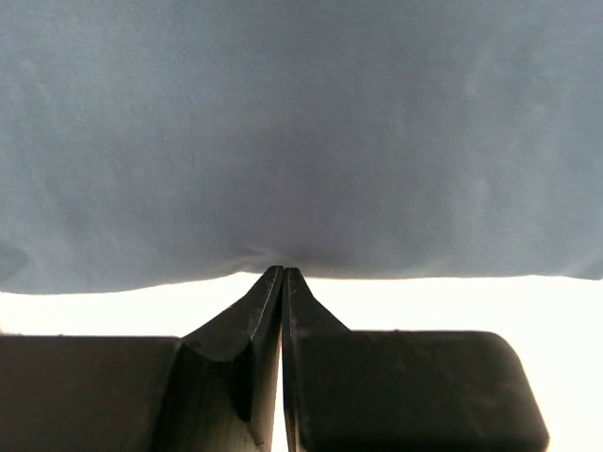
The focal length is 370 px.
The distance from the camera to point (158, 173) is 14.9cm.
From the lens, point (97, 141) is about 14.6cm away.
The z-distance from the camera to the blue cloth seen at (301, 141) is 14.5cm.
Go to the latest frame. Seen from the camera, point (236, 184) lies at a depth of 15.1cm.
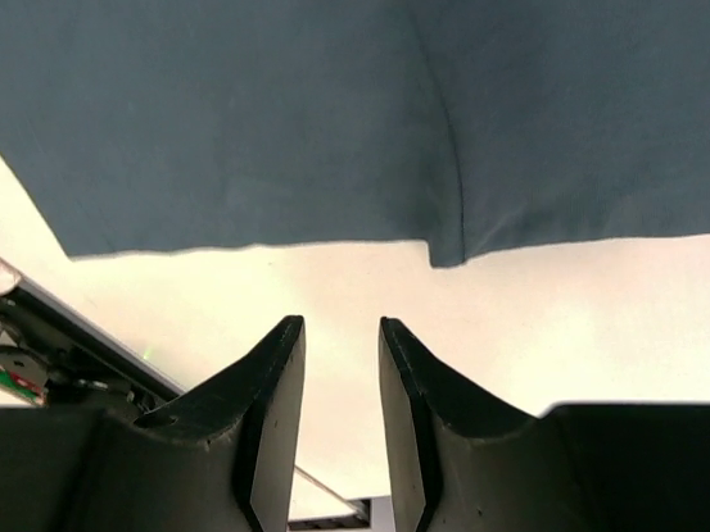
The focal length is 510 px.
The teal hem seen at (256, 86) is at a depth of 16.5cm.
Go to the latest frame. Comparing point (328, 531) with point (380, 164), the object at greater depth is point (328, 531).
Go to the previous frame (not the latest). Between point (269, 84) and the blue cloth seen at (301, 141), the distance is 2.4cm.
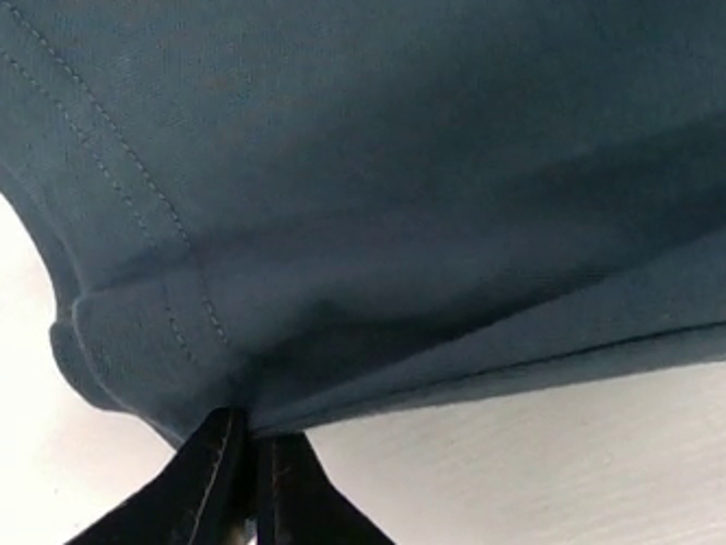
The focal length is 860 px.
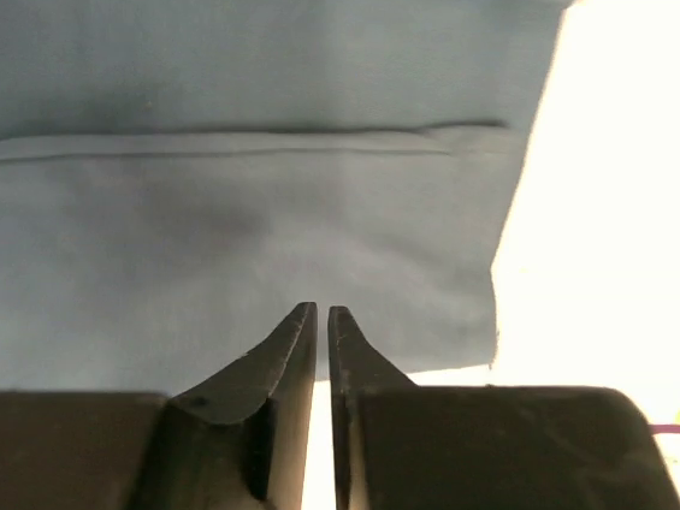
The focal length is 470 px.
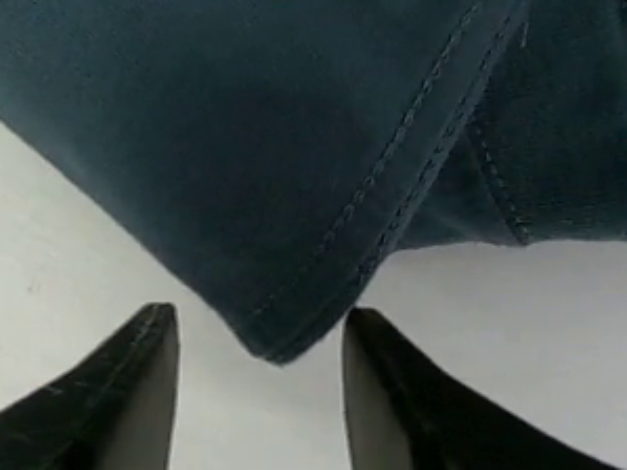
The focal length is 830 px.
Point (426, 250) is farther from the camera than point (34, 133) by 5.1cm.
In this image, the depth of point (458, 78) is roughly 10.8cm.
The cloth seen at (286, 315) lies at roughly 12.3cm from the camera.
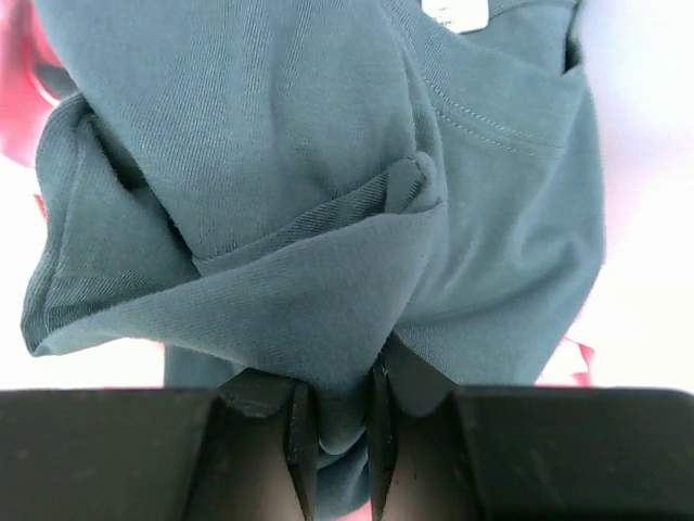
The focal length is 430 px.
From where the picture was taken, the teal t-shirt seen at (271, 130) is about 11.9cm away.
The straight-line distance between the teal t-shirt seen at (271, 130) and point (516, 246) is 10.0cm.
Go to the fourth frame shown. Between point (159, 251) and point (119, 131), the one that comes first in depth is point (119, 131).
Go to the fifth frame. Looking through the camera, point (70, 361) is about 18.7cm away.
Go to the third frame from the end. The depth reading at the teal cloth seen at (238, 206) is 17.8cm.
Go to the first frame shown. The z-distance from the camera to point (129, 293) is 18.4cm.
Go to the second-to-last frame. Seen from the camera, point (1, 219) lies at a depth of 15.2cm.
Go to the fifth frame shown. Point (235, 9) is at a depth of 10.1cm.
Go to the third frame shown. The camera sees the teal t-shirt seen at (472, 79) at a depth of 13.6cm.
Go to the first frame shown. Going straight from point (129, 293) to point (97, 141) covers 7.7cm.
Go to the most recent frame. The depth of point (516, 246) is 16.1cm.
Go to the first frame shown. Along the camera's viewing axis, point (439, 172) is 14.8cm out.
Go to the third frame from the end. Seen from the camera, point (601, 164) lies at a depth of 24.0cm.
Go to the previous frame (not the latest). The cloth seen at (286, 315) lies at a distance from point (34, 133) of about 4.5cm.
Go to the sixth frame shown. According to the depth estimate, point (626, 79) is 22.9cm from the camera.
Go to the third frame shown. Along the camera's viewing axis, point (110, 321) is 16.1cm out.
